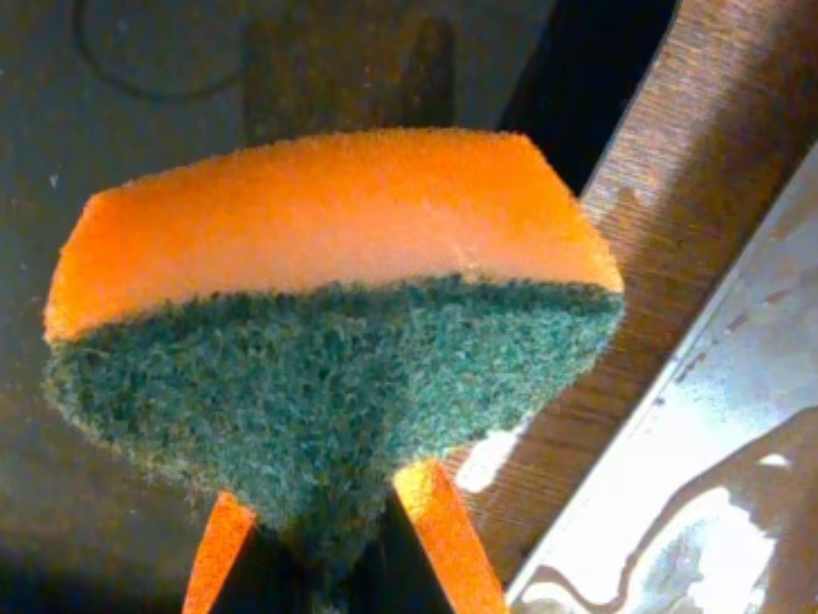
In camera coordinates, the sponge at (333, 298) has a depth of 6.1 centimeters.
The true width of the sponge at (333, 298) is 5.0 centimeters.
